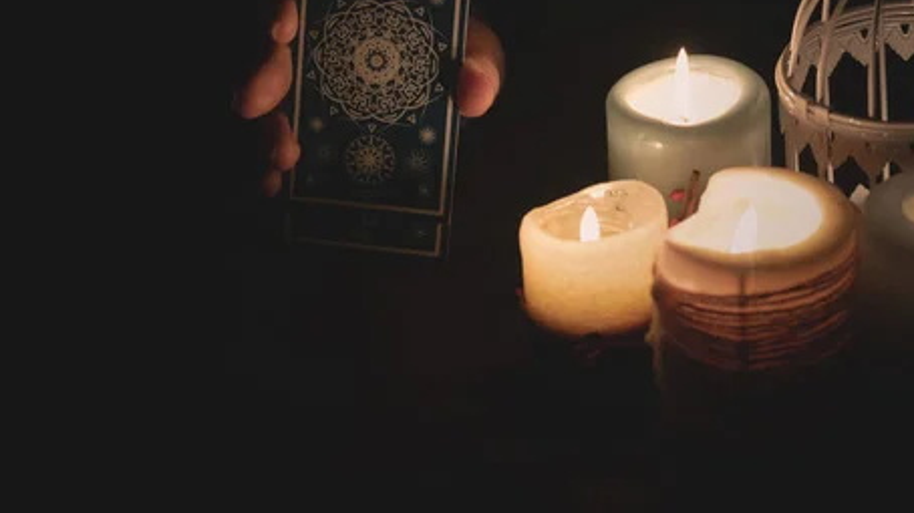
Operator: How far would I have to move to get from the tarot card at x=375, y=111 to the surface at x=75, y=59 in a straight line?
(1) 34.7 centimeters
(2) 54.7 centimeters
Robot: (1)
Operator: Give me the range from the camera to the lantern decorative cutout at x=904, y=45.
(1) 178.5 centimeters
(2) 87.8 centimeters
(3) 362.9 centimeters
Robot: (2)
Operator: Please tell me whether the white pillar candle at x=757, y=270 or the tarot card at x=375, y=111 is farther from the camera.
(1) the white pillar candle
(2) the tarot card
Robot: (2)
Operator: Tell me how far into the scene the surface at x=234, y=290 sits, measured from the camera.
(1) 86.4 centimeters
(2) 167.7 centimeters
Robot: (1)
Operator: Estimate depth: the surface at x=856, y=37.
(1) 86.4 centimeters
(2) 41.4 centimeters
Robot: (1)
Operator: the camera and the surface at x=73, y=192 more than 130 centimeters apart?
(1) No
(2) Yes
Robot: (1)
